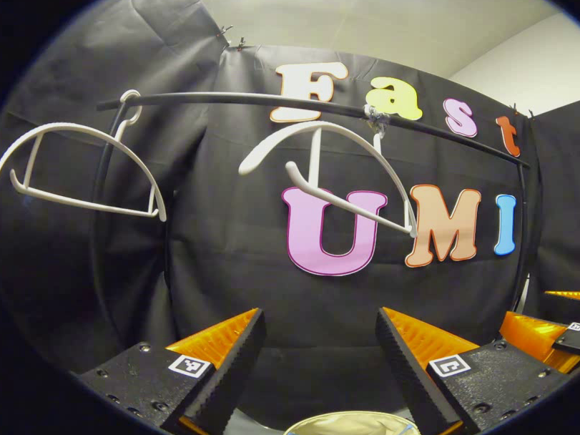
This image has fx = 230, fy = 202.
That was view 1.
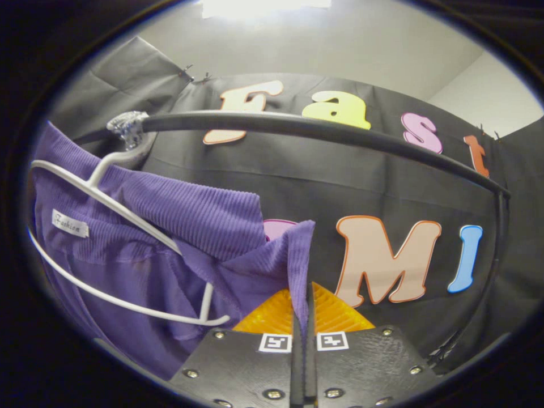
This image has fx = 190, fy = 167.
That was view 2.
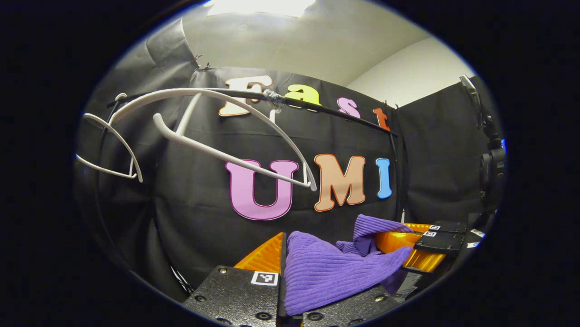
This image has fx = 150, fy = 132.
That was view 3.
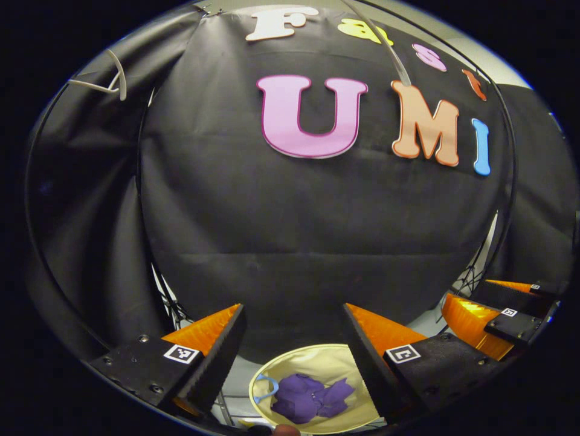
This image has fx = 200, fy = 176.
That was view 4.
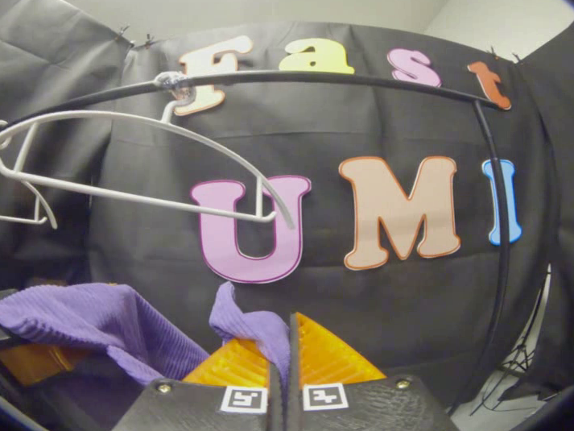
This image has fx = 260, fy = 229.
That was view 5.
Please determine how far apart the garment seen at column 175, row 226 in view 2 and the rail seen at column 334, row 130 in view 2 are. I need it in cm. 15.5 centimetres
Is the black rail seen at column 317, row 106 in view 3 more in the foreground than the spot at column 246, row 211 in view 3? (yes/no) yes
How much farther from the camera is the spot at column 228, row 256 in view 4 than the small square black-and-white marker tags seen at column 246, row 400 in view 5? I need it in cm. 41.7 centimetres
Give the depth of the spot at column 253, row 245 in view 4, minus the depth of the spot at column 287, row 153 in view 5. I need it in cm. -14.7 centimetres
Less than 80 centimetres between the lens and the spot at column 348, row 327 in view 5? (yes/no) yes
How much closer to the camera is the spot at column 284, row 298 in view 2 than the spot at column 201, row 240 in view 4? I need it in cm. 35.0 centimetres
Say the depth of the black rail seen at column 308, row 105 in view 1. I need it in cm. 26.1 centimetres
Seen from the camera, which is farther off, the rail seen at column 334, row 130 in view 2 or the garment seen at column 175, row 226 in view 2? the garment
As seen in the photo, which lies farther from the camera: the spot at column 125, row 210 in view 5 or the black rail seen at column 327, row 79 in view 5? the spot at column 125, row 210 in view 5
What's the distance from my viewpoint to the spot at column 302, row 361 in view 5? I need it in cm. 9.1 centimetres
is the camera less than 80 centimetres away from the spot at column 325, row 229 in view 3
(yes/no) yes
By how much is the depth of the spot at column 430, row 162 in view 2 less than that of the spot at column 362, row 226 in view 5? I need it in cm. 48.8 centimetres
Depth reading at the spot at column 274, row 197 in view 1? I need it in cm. 66.5 centimetres
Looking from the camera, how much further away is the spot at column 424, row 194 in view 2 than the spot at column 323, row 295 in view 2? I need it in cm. 29.5 centimetres
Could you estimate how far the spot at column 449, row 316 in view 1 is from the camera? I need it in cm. 58.5 centimetres
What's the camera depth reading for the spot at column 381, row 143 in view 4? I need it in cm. 45.6 centimetres
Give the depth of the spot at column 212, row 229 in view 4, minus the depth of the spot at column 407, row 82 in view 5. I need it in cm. 17.2 centimetres
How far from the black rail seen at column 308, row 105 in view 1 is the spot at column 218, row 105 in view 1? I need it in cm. 52.5 centimetres
